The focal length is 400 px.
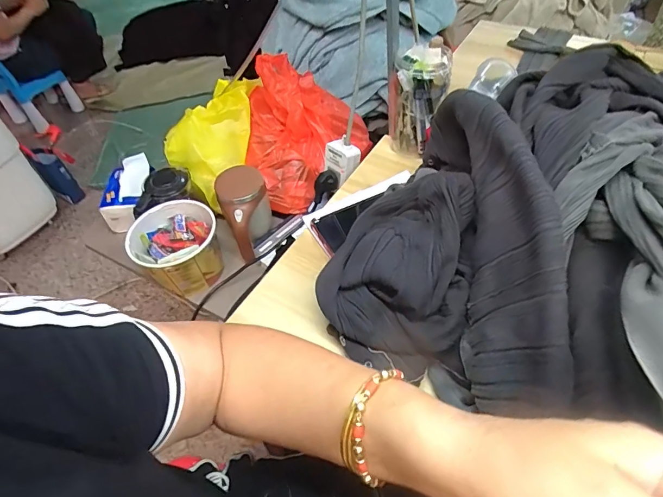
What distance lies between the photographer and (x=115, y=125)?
1839 mm

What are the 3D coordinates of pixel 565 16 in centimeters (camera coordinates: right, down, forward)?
(105.9, -105.0, 182.7)

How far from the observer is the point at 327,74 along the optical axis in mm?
959

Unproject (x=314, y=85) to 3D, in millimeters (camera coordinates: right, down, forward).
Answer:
(-33, -318, 791)

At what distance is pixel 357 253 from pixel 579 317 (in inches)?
8.30

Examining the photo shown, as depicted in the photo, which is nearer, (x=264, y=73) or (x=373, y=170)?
(x=373, y=170)

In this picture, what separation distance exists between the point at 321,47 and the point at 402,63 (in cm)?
38.2

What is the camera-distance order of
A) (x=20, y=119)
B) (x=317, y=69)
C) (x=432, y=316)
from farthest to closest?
(x=20, y=119) → (x=317, y=69) → (x=432, y=316)

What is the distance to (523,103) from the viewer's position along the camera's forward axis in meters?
0.44

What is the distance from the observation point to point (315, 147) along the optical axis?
0.82 m

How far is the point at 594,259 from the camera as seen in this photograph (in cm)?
35.4

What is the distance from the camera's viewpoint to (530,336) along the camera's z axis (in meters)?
0.33

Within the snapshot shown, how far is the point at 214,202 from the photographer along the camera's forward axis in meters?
0.81

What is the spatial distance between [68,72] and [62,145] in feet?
1.76

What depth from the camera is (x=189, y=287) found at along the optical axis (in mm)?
712

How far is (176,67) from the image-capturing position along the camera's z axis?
2161 mm

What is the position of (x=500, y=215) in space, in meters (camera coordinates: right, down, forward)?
(0.154, -0.030, 0.368)

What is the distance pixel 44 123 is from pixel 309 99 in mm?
1819

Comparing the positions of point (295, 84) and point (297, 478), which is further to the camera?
point (295, 84)

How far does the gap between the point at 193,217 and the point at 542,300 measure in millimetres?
587

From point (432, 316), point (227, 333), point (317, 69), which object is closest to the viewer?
point (227, 333)

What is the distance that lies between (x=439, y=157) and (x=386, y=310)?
0.24m

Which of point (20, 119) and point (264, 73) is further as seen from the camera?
point (20, 119)
